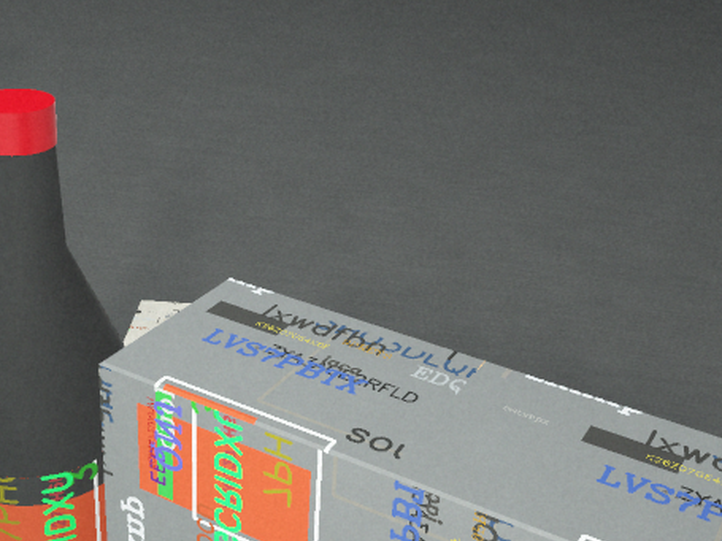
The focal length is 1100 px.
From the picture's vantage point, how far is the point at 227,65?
149.5cm

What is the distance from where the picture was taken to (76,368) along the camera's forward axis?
17.91 inches

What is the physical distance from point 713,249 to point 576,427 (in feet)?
2.767

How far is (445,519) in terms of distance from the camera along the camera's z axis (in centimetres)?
24.5

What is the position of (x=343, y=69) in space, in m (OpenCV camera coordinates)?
(-0.024, -0.278, 1.514)

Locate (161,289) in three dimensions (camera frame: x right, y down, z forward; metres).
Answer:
(-0.167, 0.016, 0.925)

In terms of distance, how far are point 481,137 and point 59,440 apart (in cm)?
91.4

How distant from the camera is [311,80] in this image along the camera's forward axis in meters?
1.461

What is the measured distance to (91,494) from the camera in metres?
0.481

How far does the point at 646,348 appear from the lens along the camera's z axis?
0.885 m

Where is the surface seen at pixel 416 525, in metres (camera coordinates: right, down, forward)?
(0.012, 0.057, 0.250)

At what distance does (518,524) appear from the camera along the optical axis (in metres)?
0.236

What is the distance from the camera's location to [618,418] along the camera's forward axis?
273 millimetres

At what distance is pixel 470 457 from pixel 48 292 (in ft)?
0.810

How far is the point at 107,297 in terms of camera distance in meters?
0.907
